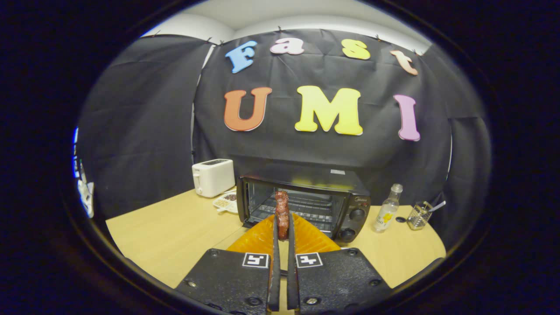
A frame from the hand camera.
Need the farther of the spot at pixel (273, 107) and the spot at pixel (379, 151) from the camera.
(A) the spot at pixel (273, 107) (B) the spot at pixel (379, 151)
A
If I'm looking through this camera, how far away is the spot at pixel (177, 149)?
(A) 40.3 cm (B) 23.3 cm (C) 69.8 cm
C
Estimate the camera's range to the spot at pixel (400, 167).
(A) 99.5 cm (B) 52.5 cm
B
